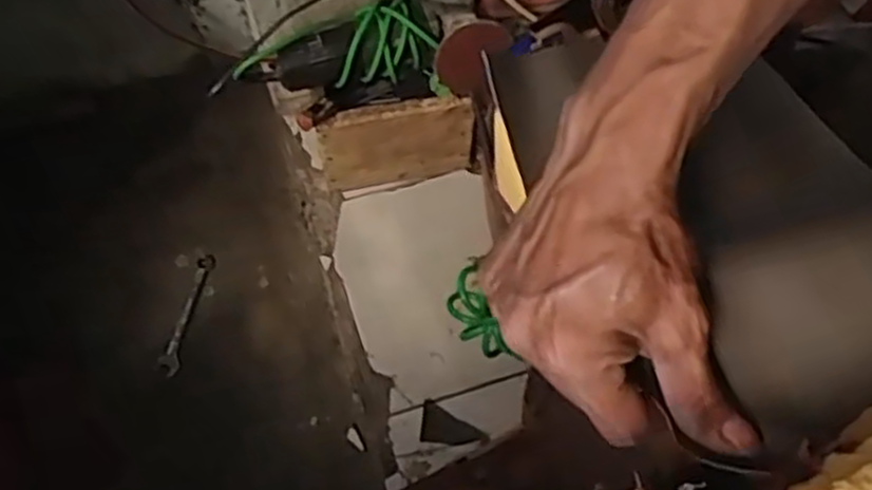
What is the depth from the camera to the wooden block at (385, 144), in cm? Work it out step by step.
Opposite edges: (320, 155), (472, 131)
True size parallel to the image plane: about 19.5 cm
Size in the image = sqrt((472 - 320)^2 + (155 - 131)^2) = 154 px
Focal length: about 830 px
Depth = focal length * true size / size in the image = 830 * 19.5 / 154 = 105.1 cm
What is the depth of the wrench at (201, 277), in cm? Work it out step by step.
Opposite edges: (207, 254), (165, 375)
True size parallel to the image plane: about 16.2 cm
Size in the image = sqrt((207 - 165)^2 + (375 - 254)^2) = 128 px
Depth = focal length * true size / size in the image = 830 * 16.2 / 128 = 105.0 cm
